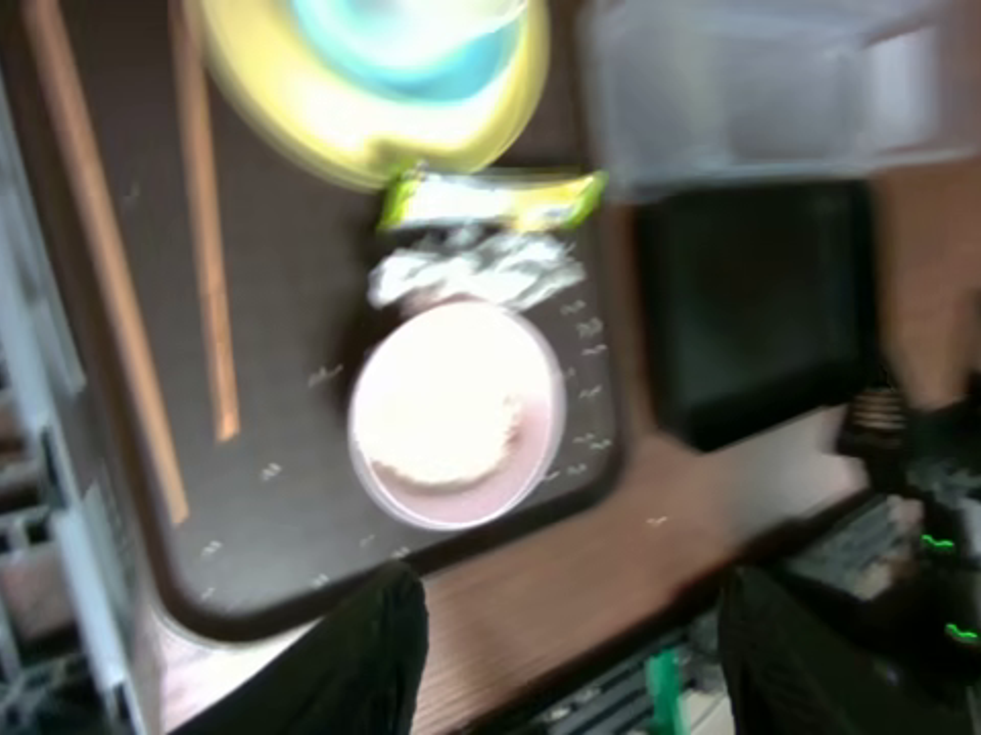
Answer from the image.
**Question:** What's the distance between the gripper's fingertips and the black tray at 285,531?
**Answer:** Around 299 millimetres.

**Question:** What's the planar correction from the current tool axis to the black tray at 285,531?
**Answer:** Left by 147 millimetres; down by 160 millimetres.

